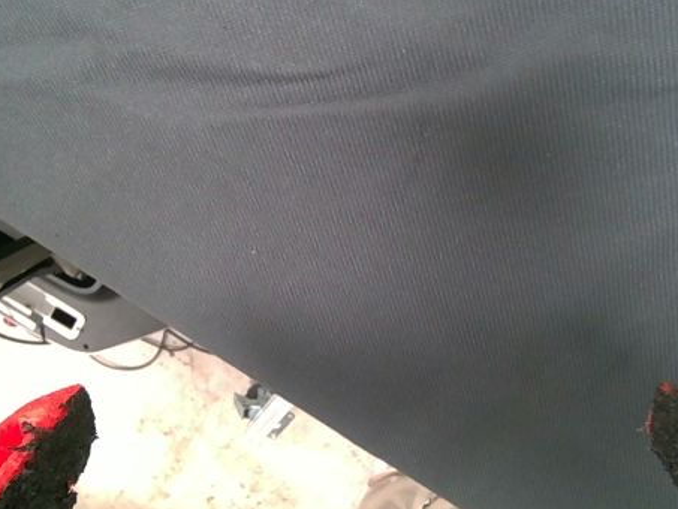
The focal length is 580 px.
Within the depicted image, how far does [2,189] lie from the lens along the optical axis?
0.16m

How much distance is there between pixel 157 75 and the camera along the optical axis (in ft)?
0.46

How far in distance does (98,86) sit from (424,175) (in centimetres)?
8.4

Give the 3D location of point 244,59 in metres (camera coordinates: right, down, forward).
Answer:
(-0.022, -0.046, 0.137)

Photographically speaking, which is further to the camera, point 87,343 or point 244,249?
point 87,343

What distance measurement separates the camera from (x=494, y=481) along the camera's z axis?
188mm

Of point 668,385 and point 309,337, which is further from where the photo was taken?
point 309,337

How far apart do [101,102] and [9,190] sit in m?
0.04

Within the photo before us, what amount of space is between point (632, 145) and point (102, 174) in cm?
13.3

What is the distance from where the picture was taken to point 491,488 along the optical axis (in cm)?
19.0

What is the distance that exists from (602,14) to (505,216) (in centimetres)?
4.9

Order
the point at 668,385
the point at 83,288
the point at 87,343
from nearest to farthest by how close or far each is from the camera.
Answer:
the point at 668,385 → the point at 83,288 → the point at 87,343

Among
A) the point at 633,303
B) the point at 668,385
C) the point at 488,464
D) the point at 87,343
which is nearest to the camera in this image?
the point at 668,385

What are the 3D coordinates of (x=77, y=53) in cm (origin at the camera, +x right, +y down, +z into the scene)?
(-6.4, -4.9, 14.0)

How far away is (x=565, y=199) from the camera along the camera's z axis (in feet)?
0.47

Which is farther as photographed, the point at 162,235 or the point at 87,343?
the point at 87,343

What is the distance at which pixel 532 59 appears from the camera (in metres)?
0.13

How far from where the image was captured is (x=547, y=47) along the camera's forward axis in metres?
0.13

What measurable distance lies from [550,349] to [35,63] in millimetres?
155

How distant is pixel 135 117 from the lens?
14.6cm

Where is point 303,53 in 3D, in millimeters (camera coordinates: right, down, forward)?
(-8, -47, 134)

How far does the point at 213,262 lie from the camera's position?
0.16 metres

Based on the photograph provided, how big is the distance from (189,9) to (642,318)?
0.455 feet
